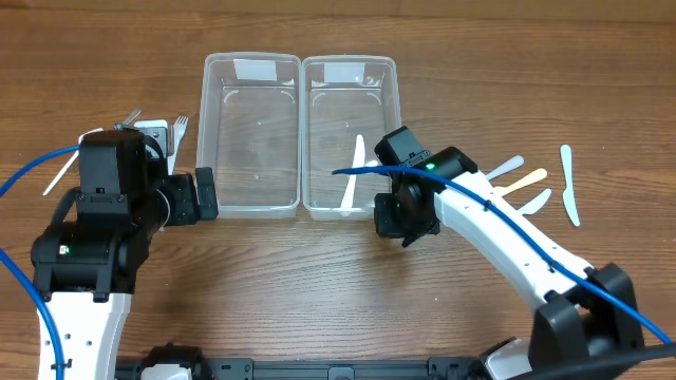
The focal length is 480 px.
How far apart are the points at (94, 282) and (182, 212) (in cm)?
19.3
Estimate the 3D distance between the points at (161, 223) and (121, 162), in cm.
10.4
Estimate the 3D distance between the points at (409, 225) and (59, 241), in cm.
46.0
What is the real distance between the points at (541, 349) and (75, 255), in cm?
43.5
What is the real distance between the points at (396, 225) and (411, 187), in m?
0.163
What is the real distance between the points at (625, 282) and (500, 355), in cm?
27.2
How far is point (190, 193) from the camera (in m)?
0.589
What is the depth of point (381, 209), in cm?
75.0
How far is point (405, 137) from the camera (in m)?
0.659
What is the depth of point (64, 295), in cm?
40.7
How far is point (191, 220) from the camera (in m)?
0.598
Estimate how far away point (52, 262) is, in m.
0.412
